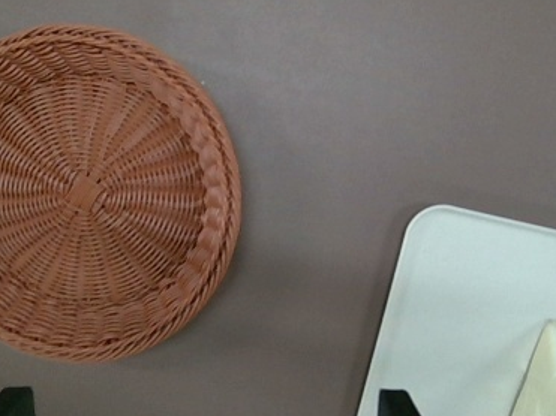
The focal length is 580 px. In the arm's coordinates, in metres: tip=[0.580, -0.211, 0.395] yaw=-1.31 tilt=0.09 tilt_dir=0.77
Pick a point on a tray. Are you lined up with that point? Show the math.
Tray: pixel (481, 280)
Where the gripper would land: (257, 228)
Offset right in the picture: about 0.211 m
Offset up in the picture: about -0.051 m
Picture right, in the arm's axes = (cos(yaw), sin(yaw)) = (cos(-1.31), sin(-1.31)) = (0.258, -0.966)
Picture up, in the arm's axes = (-sin(yaw), cos(yaw)) = (0.966, 0.258)
Move = offset right * picture right + offset up * picture up = 0.211 * (0.258, -0.966) + (-0.051) * (0.966, 0.258) = (0.005, -0.217) m
Goal = tip + move = (0.580, -0.211) + (0.005, -0.217) = (0.585, -0.428) m
Distance to move = sqrt(0.005^2 + (-0.217)^2) = 0.217 m
Lined up (within 0.02 m)? 0.217 >= 0.02, so no
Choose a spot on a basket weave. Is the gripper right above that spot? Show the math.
Basket weave: pixel (75, 183)
Where the gripper would land: (257, 228)
Offset right in the picture: about -0.168 m
Offset up in the picture: about 0.045 m
Picture right, in the arm's axes = (cos(yaw), sin(yaw)) = (cos(-1.31), sin(-1.31)) = (0.258, -0.966)
Picture up, in the arm's axes = (-sin(yaw), cos(yaw)) = (0.966, 0.258)
Move = offset right * picture right + offset up * picture up = -0.168 * (0.258, -0.966) + 0.045 * (0.966, 0.258) = (0.000, 0.174) m
Goal = tip + move = (0.580, -0.211) + (0.000, 0.174) = (0.580, -0.037) m
Distance to move = sqrt(0.000^2 + 0.174^2) = 0.174 m
Lined up (within 0.02 m)? 0.174 >= 0.02, so no
